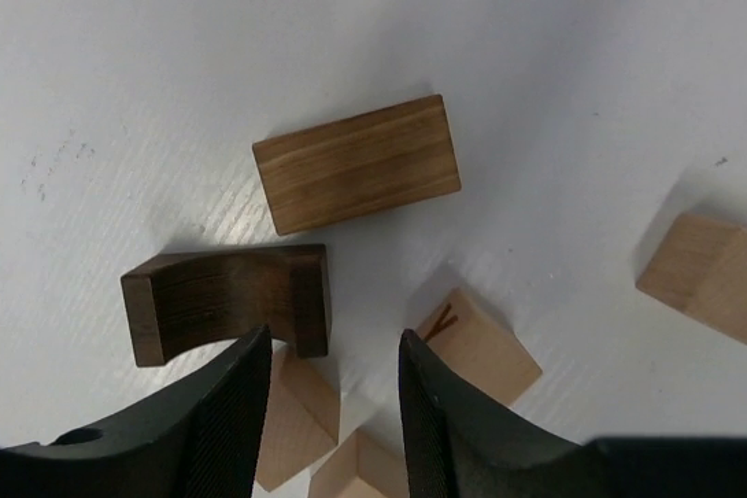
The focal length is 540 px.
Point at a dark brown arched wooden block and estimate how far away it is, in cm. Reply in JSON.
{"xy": [188, 299], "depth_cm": 16.9}
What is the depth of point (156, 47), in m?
0.169
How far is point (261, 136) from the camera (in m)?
0.175
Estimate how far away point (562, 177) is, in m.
0.178
